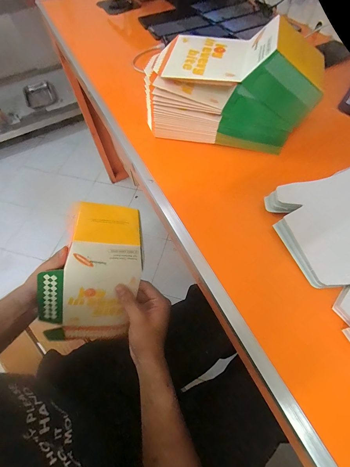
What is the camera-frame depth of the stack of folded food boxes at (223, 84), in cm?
34.6
